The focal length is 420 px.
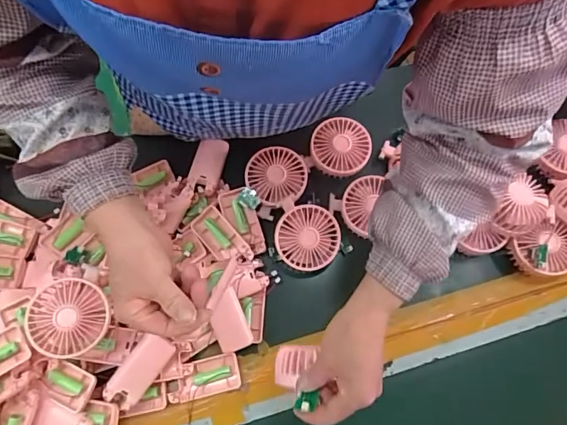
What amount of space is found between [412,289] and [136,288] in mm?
245

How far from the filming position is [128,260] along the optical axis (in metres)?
0.367

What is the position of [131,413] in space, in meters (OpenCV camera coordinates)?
(-0.193, 0.255, 0.548)

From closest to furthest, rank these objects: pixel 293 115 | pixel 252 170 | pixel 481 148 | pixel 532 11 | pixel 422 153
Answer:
pixel 532 11
pixel 481 148
pixel 422 153
pixel 293 115
pixel 252 170

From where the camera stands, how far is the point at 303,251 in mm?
576

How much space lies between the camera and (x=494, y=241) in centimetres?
58.6

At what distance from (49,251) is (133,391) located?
0.216 m

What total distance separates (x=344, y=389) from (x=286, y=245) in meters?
0.229

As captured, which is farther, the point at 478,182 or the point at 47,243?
the point at 47,243

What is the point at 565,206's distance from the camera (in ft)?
1.927

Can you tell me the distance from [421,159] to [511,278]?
32.4cm

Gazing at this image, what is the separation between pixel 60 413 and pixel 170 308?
276mm

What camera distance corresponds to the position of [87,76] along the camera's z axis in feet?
1.243

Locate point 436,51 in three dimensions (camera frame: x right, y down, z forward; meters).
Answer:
(0.113, -0.119, 0.308)

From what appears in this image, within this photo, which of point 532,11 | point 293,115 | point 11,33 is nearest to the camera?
point 532,11

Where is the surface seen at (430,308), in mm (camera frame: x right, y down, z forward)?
(209, 135, 609)

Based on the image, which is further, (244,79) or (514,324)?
(514,324)

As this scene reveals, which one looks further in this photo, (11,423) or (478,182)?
(11,423)

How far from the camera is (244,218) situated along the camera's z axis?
59.2cm

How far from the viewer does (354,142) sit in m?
0.624

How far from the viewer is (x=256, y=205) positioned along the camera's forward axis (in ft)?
1.957

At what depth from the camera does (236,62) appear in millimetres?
273

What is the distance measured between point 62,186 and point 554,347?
0.773 m
